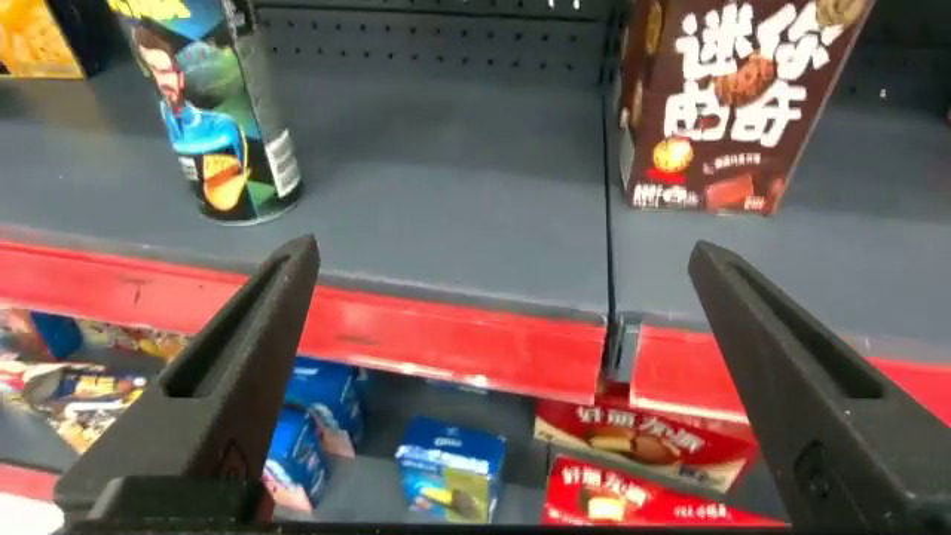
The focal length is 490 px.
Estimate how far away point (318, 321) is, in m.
0.26
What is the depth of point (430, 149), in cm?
36.2
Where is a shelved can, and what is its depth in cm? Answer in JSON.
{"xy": [193, 37], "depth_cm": 22.5}
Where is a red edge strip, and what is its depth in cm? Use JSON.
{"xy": [510, 351], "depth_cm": 24.8}
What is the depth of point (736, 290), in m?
0.10
